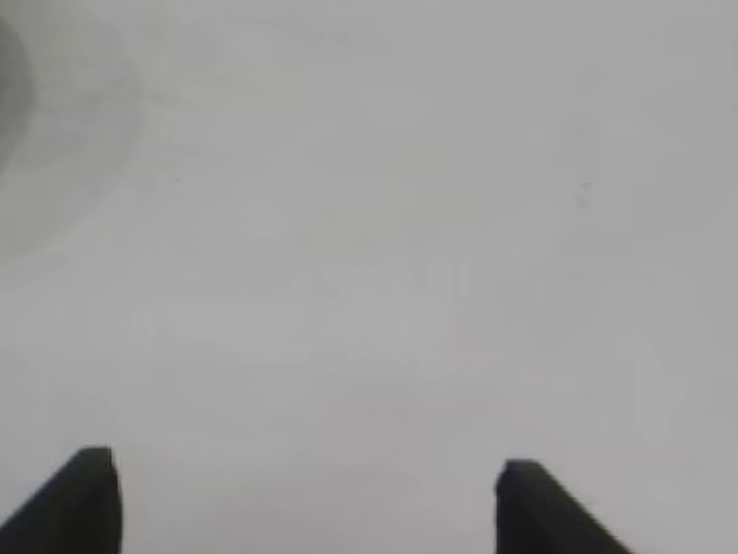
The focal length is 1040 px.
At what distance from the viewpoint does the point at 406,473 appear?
37.2 cm

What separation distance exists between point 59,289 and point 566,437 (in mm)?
209

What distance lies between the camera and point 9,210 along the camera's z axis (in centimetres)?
45.1

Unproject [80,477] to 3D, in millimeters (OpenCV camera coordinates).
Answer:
(-31, 21, 110)

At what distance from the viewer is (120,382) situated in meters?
0.39

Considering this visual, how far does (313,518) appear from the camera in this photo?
360 millimetres

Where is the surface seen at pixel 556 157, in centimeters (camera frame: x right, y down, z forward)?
(8.6, -5.5, 48.3)

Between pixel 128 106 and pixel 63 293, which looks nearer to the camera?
pixel 63 293

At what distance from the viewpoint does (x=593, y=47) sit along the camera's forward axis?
537 mm

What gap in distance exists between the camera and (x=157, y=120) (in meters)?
0.49

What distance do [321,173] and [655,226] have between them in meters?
0.15

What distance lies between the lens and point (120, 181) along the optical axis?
1.523 ft

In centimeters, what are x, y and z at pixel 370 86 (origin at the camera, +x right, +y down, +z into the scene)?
(0.0, -9.5, 51.4)

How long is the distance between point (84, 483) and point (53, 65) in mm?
448

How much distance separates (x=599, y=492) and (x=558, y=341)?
0.07 metres

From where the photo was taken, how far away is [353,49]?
53.2cm

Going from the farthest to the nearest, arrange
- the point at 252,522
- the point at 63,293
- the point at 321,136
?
the point at 321,136 > the point at 63,293 > the point at 252,522

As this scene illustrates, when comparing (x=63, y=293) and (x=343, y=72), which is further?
(x=343, y=72)

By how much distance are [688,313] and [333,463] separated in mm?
158

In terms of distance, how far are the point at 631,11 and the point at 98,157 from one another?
0.952 ft

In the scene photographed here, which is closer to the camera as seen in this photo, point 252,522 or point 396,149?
point 252,522

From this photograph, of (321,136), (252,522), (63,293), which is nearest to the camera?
(252,522)

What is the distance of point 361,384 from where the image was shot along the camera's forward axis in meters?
0.40
